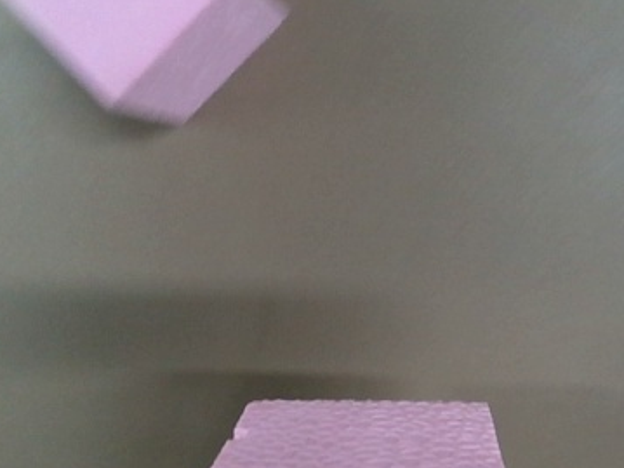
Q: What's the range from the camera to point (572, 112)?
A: 246 millimetres
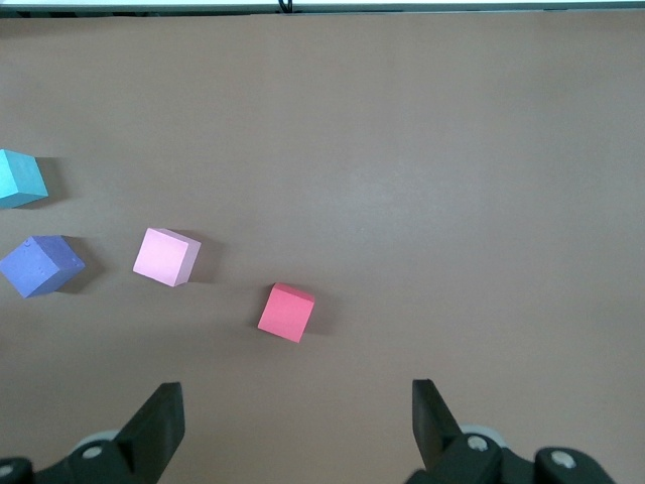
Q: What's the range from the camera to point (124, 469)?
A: 93 millimetres
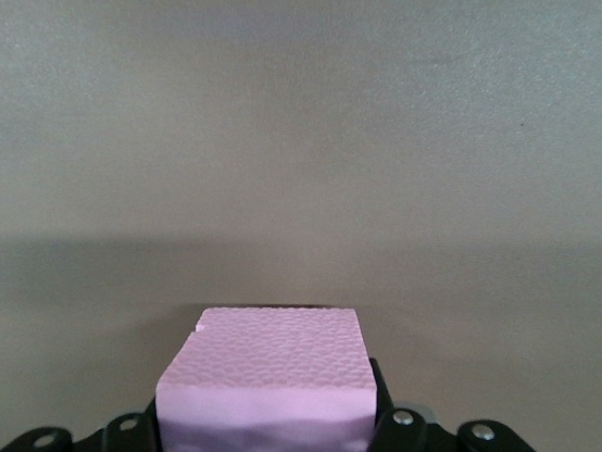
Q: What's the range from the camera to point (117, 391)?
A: 203 millimetres
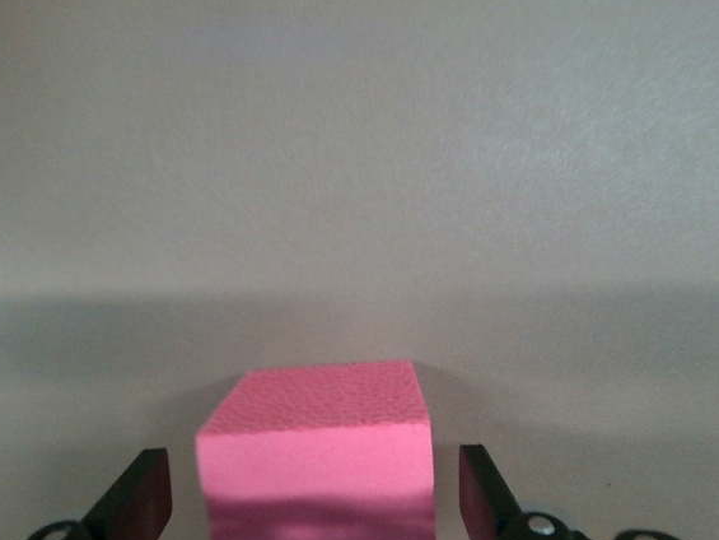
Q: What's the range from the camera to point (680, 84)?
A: 172 millimetres
